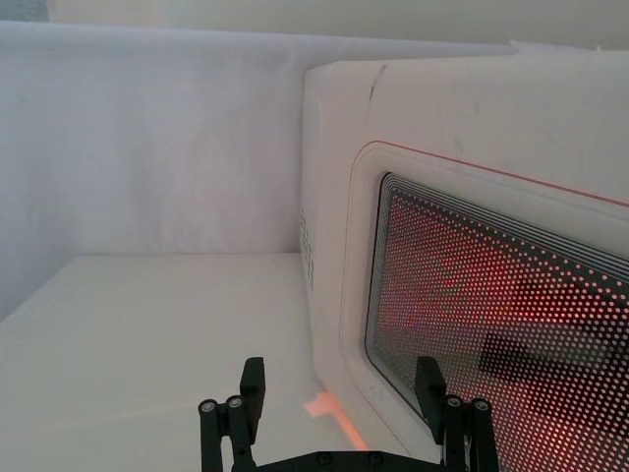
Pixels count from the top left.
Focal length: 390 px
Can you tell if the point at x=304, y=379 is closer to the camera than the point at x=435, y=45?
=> Yes.
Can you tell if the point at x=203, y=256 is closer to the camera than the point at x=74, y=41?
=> No.
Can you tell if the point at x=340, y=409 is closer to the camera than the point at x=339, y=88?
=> No.
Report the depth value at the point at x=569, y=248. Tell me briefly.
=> From the viewpoint of this photo, the point at x=569, y=248 is 129 millimetres away.
